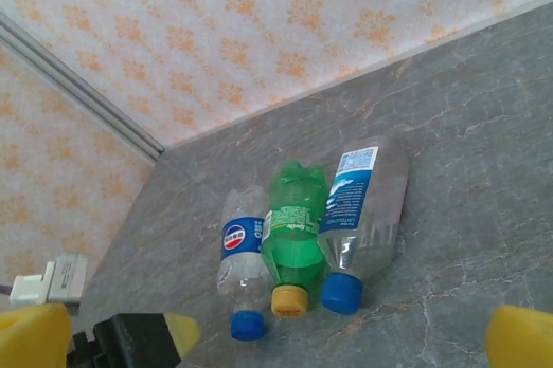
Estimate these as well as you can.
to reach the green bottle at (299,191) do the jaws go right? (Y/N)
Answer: Y
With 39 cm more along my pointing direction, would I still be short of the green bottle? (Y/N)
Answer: N
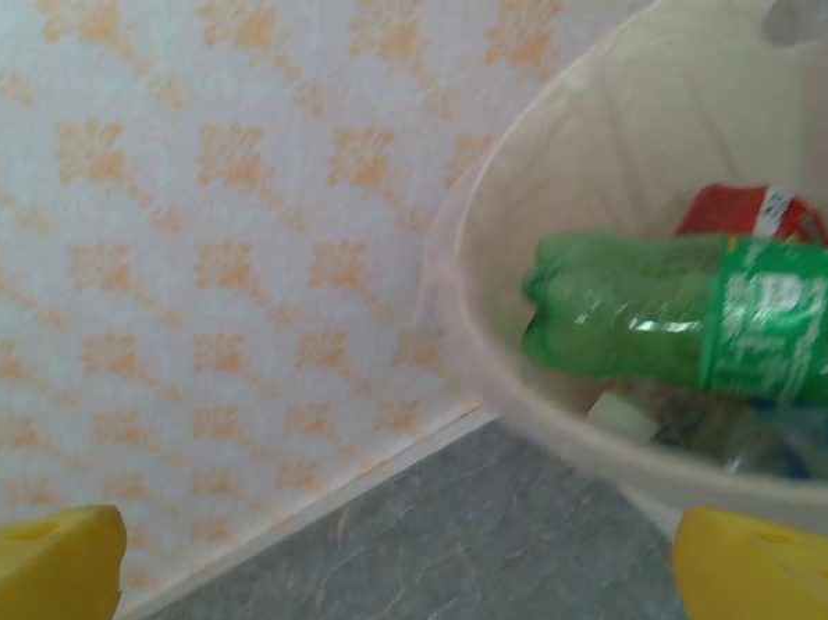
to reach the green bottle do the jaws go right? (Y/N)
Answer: Y
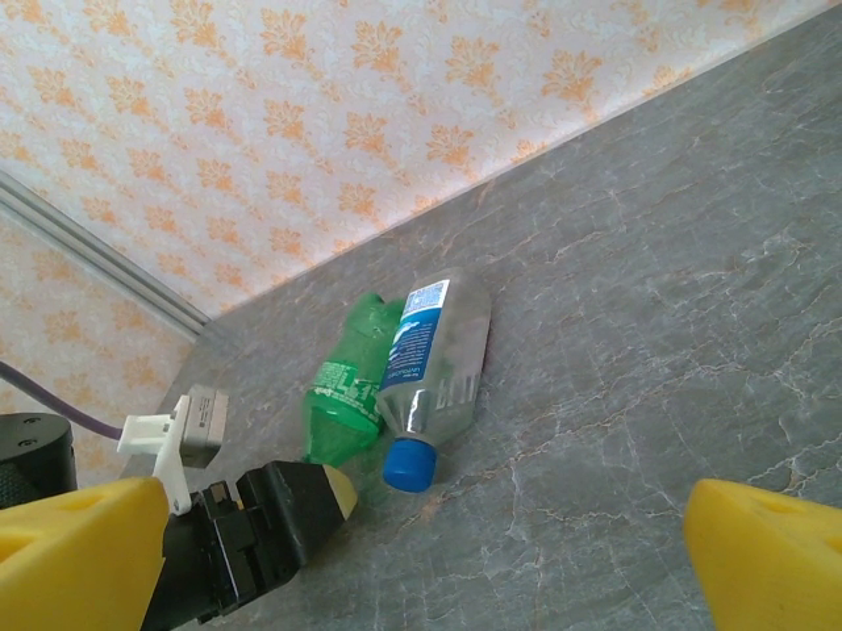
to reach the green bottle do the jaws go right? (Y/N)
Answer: N
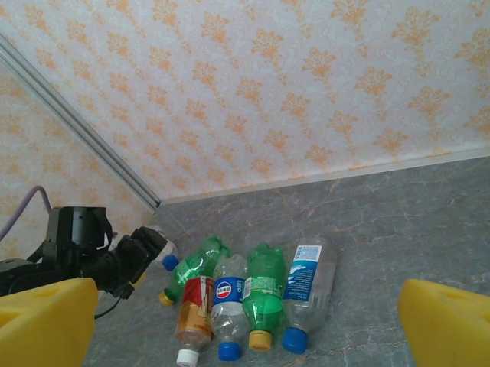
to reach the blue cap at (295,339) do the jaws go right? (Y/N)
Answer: Y
